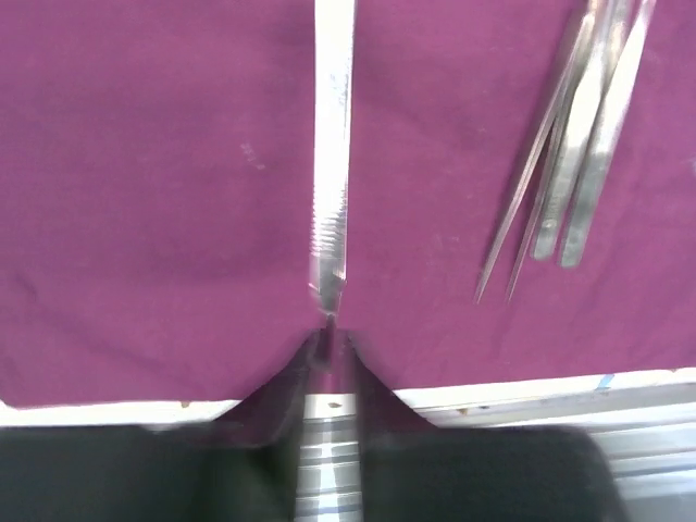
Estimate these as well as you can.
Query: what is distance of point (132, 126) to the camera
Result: approximately 164 millimeters
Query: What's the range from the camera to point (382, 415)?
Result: approximately 76 millimeters
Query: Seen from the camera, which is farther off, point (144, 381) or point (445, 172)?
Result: point (144, 381)
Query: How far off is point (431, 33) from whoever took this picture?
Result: approximately 161 millimeters
